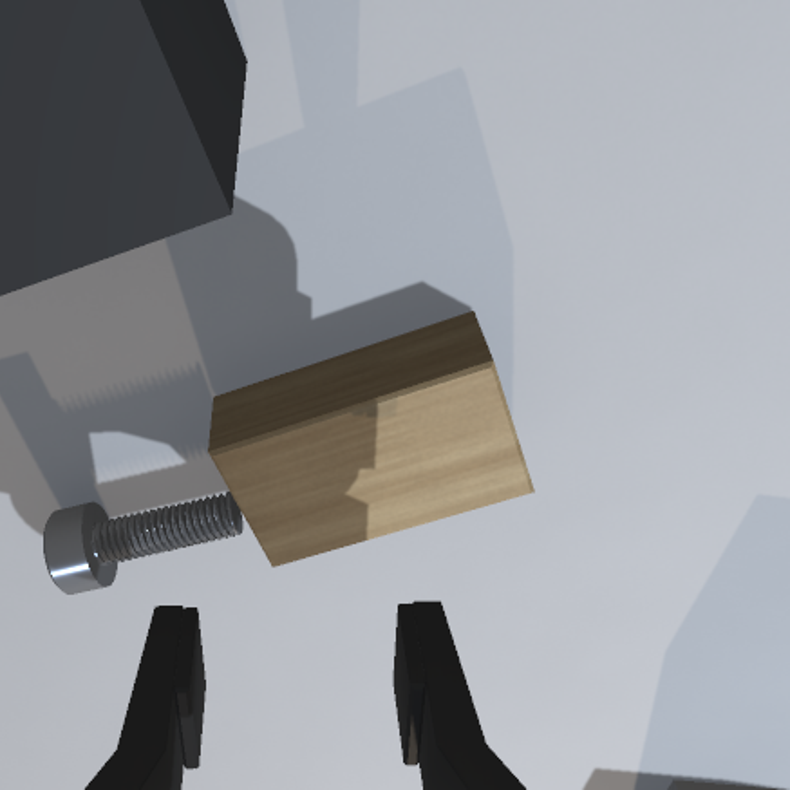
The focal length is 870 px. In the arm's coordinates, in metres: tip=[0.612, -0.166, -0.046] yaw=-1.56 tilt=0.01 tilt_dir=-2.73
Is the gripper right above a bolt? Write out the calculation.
Bolt: pixel (102, 543)
Where the gripper would land: (294, 501)
Gap right in the picture ~ -0.034 m
Gap up in the picture ~ 0.000 m
Picture right, in the arm's axes = (cos(yaw), sin(yaw)) = (cos(-1.56), sin(-1.56)) = (0.011, -1.000)
Picture up, in the arm's axes = (-sin(yaw), cos(yaw)) = (1.000, 0.011)
Move = gap right * picture right + gap up * picture up = -0.034 * (0.011, -1.000) + 0.000 * (1.000, 0.011) = (0.000, 0.034) m
Target = tip + move = (0.612, -0.166) + (0.000, 0.034) = (0.612, -0.132) m
Length of the move = sqrt(0.000**2 + 0.034**2) = 0.034 m
Lined up (within 0.02 m)? 0.034 >= 0.02, so no
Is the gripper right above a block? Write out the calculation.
Block: pixel (369, 442)
Where the gripper would land: (294, 501)
Gap right in the picture ~ 0.012 m
Gap up in the picture ~ 0.026 m
Picture right, in the arm's axes = (cos(yaw), sin(yaw)) = (cos(-1.56), sin(-1.56)) = (0.011, -1.000)
Picture up, in the arm's axes = (-sin(yaw), cos(yaw)) = (1.000, 0.011)
Move = gap right * picture right + gap up * picture up = 0.012 * (0.011, -1.000) + 0.026 * (1.000, 0.011) = (0.026, -0.012) m
Target = tip + move = (0.612, -0.166) + (0.026, -0.012) = (0.638, -0.178) m
Length of the move = sqrt(0.026**2 + (-0.012)**2) = 0.029 m
Lined up (within 0.02 m)? 0.029 >= 0.02, so no
